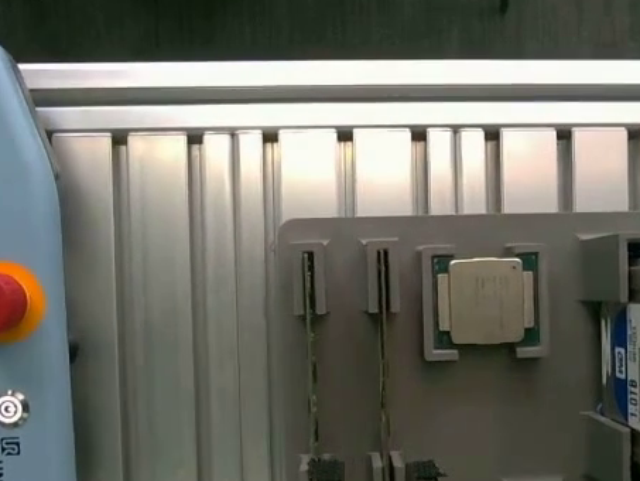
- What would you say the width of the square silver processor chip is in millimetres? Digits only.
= 38
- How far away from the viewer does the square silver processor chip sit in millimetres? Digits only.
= 281
